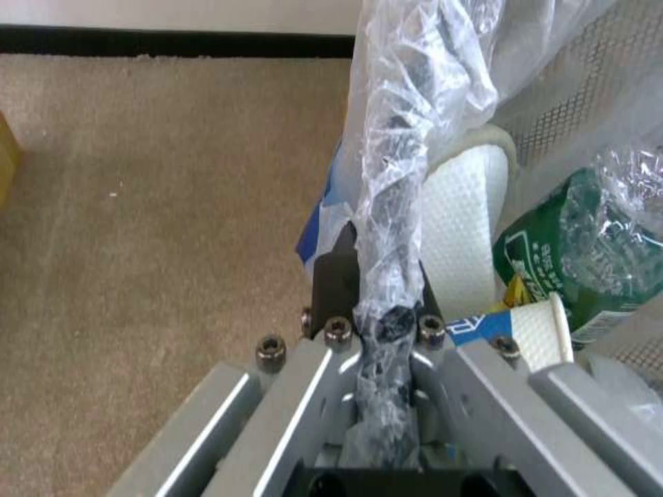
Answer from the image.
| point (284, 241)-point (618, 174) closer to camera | point (618, 174) |
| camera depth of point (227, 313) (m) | 0.523 |
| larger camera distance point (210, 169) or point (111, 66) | point (111, 66) |
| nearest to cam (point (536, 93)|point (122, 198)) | point (536, 93) |
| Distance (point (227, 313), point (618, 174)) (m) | 0.477 |
